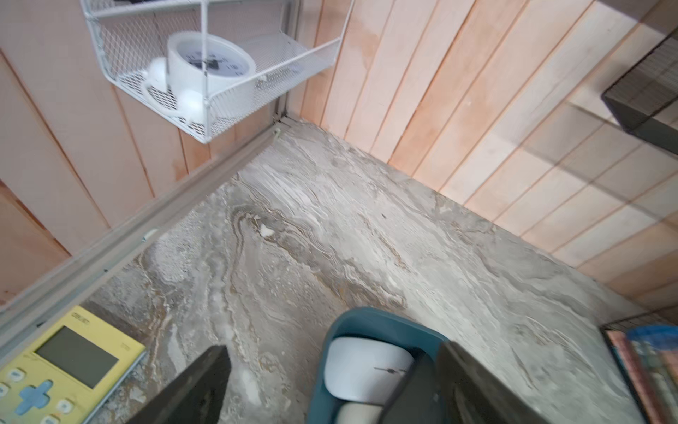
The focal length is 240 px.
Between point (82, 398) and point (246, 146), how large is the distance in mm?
368

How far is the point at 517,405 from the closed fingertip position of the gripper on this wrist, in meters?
0.059

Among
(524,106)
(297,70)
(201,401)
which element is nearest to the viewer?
(201,401)

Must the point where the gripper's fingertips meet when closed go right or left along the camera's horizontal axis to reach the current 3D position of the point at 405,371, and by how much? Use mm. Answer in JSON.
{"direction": "right", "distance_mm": 80}

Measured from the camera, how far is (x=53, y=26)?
0.191 metres

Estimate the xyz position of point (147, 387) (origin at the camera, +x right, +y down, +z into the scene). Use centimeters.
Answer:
(-17.1, 14.7, 21.8)

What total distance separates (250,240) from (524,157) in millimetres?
521

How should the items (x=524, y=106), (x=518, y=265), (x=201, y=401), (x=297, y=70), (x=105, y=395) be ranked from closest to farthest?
(x=201, y=401) < (x=105, y=395) < (x=297, y=70) < (x=524, y=106) < (x=518, y=265)

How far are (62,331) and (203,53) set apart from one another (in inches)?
10.81

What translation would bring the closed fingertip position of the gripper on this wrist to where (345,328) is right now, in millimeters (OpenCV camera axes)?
(15, 69, 177)

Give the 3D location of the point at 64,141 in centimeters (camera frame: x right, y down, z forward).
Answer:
(-26.4, -7.0, 23.3)

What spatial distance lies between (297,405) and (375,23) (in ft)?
1.769

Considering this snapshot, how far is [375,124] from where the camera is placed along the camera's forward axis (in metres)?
0.518

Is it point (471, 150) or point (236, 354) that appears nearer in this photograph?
point (236, 354)

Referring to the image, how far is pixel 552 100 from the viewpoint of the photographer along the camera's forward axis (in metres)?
0.396

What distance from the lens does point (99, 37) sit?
21.5 cm

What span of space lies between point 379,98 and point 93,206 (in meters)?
0.481

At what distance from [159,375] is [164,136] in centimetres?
27.8

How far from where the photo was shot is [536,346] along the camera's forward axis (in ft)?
1.191

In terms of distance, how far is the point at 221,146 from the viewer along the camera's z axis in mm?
418

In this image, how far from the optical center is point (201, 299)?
0.273 metres

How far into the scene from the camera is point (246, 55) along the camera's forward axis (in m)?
0.277

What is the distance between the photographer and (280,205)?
0.386 m

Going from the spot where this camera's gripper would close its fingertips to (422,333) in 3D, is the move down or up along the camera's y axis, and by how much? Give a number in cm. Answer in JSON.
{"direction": "down", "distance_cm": 6.9}

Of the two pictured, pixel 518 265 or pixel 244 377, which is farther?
pixel 518 265

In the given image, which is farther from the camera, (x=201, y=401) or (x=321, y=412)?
(x=321, y=412)

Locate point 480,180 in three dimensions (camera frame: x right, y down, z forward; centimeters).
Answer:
(31.9, -7.3, 51.1)
